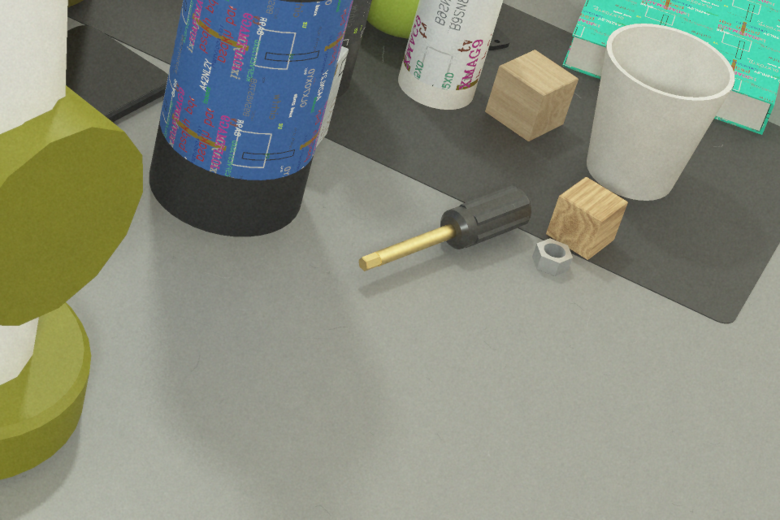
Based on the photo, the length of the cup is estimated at 0.11 m.
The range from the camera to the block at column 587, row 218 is 1.23 m.
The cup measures 0.07 m across.
